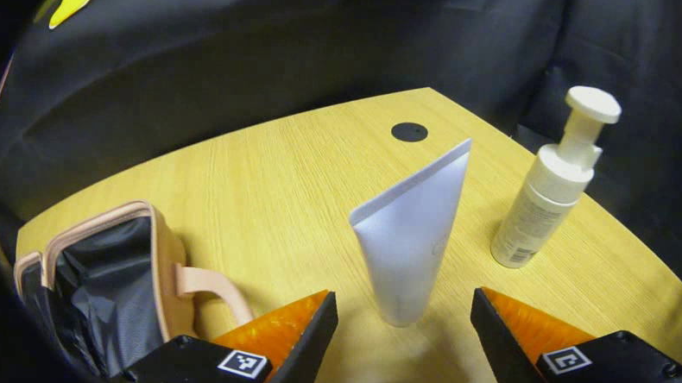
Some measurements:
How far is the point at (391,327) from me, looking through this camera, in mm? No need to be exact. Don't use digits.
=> two hundred two millimetres
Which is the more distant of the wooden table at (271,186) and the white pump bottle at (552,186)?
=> the wooden table
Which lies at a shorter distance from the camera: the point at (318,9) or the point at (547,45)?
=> the point at (318,9)
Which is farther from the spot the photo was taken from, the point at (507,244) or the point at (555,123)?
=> the point at (555,123)
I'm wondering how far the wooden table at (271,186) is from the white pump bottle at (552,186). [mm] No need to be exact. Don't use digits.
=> three hundred five millimetres
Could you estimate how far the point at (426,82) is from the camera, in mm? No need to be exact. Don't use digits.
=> four hundred eighty-seven millimetres
